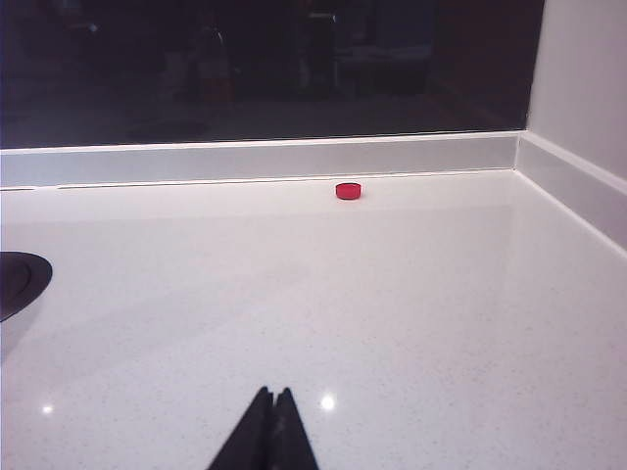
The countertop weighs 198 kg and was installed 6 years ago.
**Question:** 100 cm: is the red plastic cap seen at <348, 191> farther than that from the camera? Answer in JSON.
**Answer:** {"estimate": false}

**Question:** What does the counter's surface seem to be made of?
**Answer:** It seems to be made of polished, finely speckled stone or a stone-like material.

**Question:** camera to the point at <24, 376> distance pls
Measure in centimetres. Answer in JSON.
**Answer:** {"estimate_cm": 28.3}

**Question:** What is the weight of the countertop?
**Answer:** 198 kg

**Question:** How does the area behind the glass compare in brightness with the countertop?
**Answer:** Much darker

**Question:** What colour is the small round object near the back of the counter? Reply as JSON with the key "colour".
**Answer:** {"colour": "red"}

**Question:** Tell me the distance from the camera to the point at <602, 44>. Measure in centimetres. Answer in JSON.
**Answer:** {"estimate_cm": 46.0}

